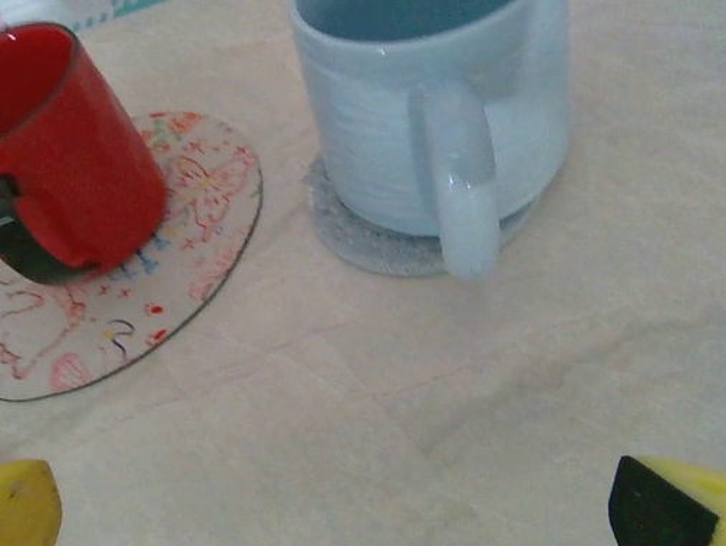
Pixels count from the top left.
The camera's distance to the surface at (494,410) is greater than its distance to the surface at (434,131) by 3.1 centimeters.
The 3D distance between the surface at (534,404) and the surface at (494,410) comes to 1.3 centimeters.
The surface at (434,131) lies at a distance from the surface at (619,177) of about 11.3 centimeters.
